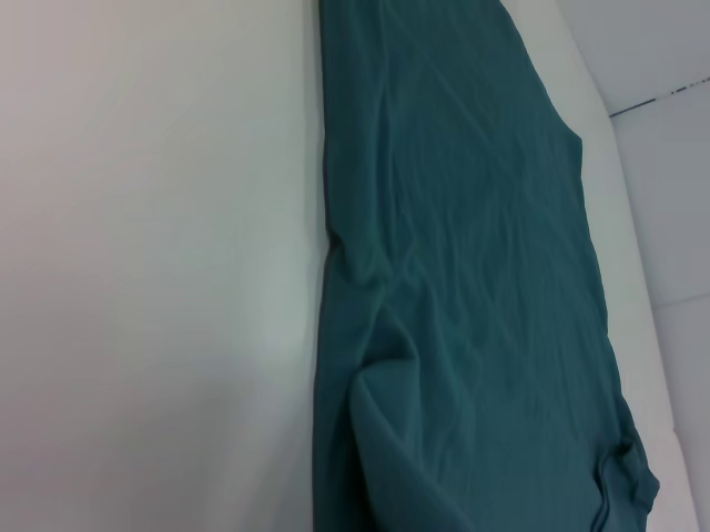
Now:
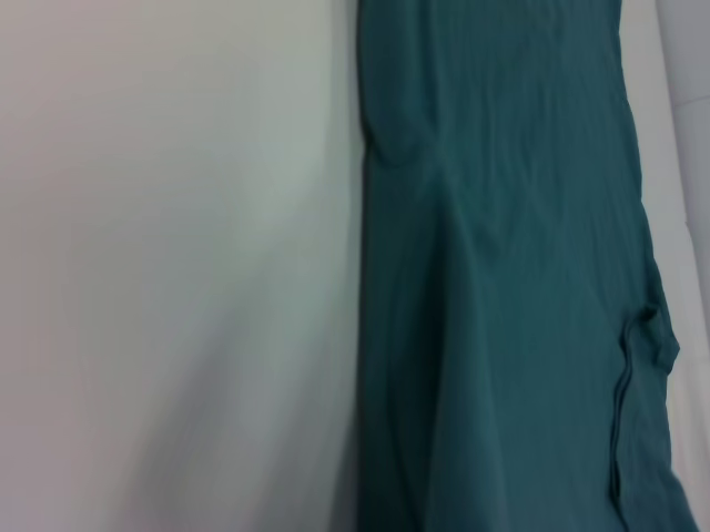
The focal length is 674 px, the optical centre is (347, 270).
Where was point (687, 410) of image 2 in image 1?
out of view
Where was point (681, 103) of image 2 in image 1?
[662, 305]
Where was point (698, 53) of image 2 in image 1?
[675, 257]
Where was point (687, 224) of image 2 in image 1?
[676, 430]
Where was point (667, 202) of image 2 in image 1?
[655, 410]
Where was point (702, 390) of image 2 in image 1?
out of view
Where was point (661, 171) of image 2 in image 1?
[647, 377]
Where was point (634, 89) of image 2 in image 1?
[615, 297]
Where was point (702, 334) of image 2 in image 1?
out of view
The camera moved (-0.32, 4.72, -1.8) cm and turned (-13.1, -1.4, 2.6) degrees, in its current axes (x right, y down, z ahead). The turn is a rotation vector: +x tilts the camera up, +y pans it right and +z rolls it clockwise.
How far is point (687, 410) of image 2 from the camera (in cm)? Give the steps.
Same point in image 1: out of view, so can't triangulate
Depth ≈ 68.3 cm
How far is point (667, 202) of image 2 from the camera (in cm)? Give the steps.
Same point in image 1: (655, 410)
Lens distortion: small
Without the rotation = (655, 410) rotated by (13.1, 1.4, -2.6) degrees = (672, 240)
Disparity in y = 240 − 202 = 38 px
Pixels from centre = 240 − 270 = -30 px
Depth = (focal length × move down − pixels from centre × move ahead) / disparity = (674 × 4.72 − (-30) × (-1.8)) / 38 = (3181.28 − 54) / 38 = 3127.28 / 38 = 82.3 cm
